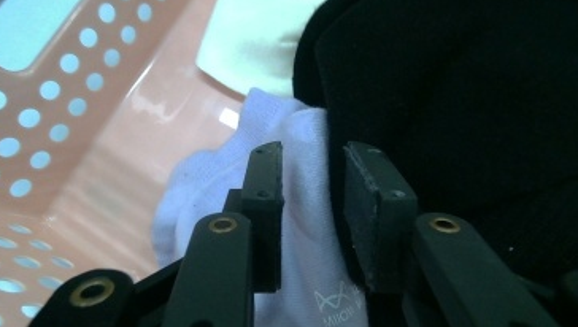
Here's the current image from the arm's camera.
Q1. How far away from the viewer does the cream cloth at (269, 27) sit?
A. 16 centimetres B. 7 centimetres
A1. A

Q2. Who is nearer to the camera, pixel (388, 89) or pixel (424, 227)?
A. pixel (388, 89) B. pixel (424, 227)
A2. B

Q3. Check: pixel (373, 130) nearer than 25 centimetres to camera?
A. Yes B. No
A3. A

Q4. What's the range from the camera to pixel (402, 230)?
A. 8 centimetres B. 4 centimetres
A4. A

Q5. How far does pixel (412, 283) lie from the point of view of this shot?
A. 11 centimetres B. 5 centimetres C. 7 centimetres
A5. C

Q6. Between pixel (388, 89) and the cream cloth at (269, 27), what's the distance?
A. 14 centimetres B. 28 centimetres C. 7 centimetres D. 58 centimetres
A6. C

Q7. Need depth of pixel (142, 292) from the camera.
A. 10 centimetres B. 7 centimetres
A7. B

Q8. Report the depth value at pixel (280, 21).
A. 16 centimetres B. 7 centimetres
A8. A

